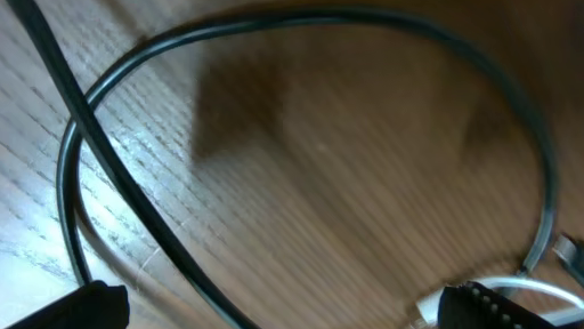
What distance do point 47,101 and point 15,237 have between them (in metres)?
0.053

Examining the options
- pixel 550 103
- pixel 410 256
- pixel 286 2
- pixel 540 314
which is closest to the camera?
pixel 286 2

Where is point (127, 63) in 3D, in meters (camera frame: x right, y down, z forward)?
(-0.047, -0.029, 0.105)

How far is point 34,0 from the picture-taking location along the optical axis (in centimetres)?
9.7

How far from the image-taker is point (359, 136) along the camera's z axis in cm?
12.3

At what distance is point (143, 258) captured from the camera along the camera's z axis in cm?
13.5

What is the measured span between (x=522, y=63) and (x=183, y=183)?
116 mm

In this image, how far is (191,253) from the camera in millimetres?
136

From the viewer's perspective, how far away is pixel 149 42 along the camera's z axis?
10.4cm

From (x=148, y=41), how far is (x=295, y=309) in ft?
0.374

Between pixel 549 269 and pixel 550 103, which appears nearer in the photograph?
pixel 550 103

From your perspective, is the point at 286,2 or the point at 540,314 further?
the point at 540,314

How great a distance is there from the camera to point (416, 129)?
0.124m

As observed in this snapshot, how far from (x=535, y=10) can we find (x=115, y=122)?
0.131m

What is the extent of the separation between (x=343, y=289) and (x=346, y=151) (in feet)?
0.200

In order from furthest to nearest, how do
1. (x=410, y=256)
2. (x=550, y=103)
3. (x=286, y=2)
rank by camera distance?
(x=410, y=256), (x=550, y=103), (x=286, y=2)

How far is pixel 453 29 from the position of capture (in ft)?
0.365

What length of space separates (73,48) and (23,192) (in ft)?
0.172

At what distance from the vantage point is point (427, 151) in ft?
0.418

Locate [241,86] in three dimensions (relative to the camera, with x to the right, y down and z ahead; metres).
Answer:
(-0.015, -0.024, 0.112)

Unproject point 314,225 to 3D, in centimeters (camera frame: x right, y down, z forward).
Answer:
(0.8, 2.2, 13.6)

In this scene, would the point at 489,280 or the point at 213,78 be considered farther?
the point at 489,280

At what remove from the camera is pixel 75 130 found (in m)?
0.112
